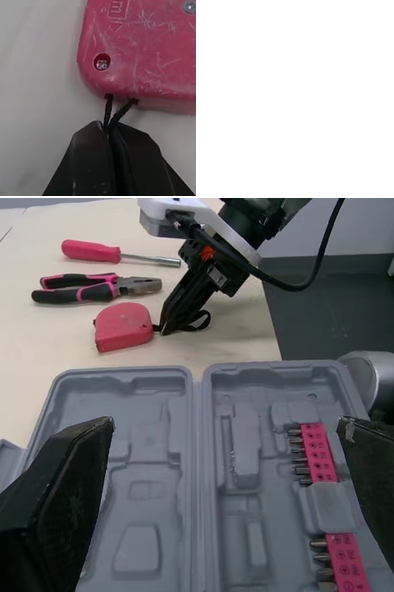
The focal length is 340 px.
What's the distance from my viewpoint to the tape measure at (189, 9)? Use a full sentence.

The camera sees the tape measure at (189, 9) at a depth of 0.102 m.

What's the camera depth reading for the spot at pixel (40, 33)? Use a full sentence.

The spot at pixel (40, 33) appears at a camera distance of 0.117 m.

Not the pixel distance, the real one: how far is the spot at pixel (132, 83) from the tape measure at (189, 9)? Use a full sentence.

The distance separating the spot at pixel (132, 83) and the tape measure at (189, 9) is roughly 0.029 m.

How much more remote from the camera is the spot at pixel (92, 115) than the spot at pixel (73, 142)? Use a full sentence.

The spot at pixel (92, 115) is more remote from the camera than the spot at pixel (73, 142) by 0.021 m.

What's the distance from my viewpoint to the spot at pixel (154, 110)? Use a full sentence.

The spot at pixel (154, 110) appears at a camera distance of 0.108 m.

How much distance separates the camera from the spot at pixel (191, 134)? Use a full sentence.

The spot at pixel (191, 134) appears at a camera distance of 0.106 m.

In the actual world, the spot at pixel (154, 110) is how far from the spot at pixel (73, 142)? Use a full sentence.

The spot at pixel (154, 110) and the spot at pixel (73, 142) sit about 0.033 m from each other.

